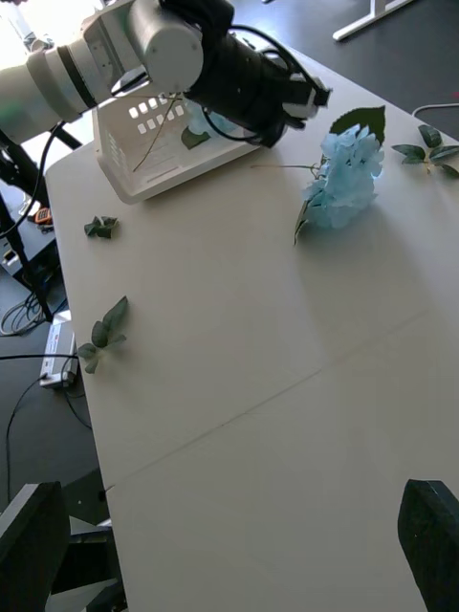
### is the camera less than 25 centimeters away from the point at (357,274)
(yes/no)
No.

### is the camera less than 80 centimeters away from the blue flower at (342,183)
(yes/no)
Yes.

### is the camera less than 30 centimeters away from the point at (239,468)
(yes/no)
No.

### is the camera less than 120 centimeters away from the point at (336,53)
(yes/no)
No.

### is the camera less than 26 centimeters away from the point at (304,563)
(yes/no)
No.

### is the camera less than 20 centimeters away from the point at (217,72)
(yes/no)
No.

